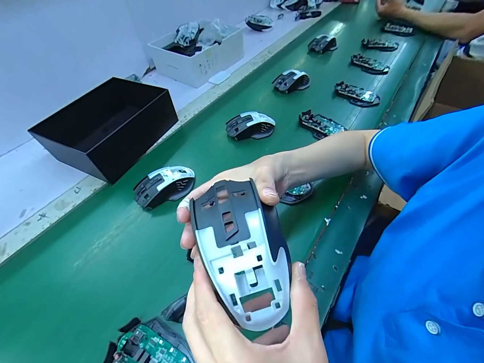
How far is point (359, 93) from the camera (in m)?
0.564
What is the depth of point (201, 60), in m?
0.681
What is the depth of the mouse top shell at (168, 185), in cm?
42.5
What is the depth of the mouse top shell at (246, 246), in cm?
17.4
